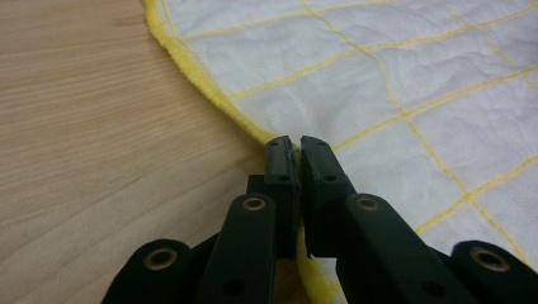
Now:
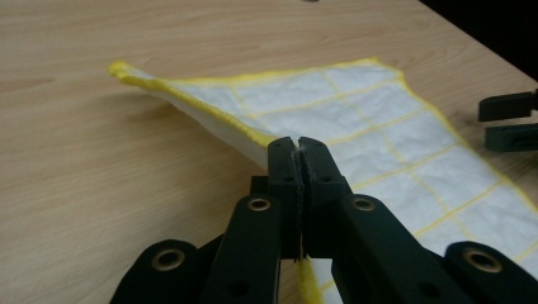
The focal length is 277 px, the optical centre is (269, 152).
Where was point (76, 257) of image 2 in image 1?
[40, 184]
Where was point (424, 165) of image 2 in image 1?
[520, 86]
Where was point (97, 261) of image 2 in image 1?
[66, 190]
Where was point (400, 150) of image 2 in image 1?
[484, 66]
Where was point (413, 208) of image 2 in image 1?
[506, 139]
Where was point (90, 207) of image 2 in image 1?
[63, 123]
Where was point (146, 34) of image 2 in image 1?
out of view
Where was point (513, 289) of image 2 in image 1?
on the gripper
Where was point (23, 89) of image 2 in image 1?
out of view
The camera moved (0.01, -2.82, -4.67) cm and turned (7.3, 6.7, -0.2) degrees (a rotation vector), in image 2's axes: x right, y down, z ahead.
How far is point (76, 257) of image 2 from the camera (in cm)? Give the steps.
In image 1: (40, 184)
Lens distortion: small
Without the rotation = (40, 184) rotated by (-7.3, -6.7, 0.2) degrees = (-28, 226)
Parallax in x = -28 − 76 = -104 px
Pixels from centre = -28 − 269 = -297 px
Depth = (focal length × move right − pixels from centre × move ahead) ÷ parallax = (277 × 0.01 − (-297) × (-4.67)) ÷ (-104) = (2.77 − 1386.99) ÷ (-104) = -1384.22 ÷ (-104) = 13.3 cm
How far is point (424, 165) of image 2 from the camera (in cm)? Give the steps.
In image 1: (520, 86)
Lens distortion: small
Without the rotation = (520, 86) rotated by (-7.3, -6.7, 0.2) degrees = (462, 127)
Parallax in x = 462 − 424 = 38 px
Pixels from centre = 462 − 269 = 193 px
Depth = (focal length × move right − pixels from centre × move ahead) ÷ parallax = (277 × 0.01 − 193 × (-4.67)) ÷ 38 = (2.77 − (-901.31)) ÷ 38 = 904.08 ÷ 38 = 23.8 cm
